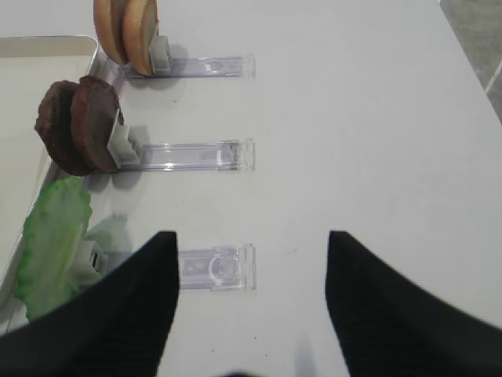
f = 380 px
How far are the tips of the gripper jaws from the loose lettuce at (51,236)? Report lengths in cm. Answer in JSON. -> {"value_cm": 17.5}
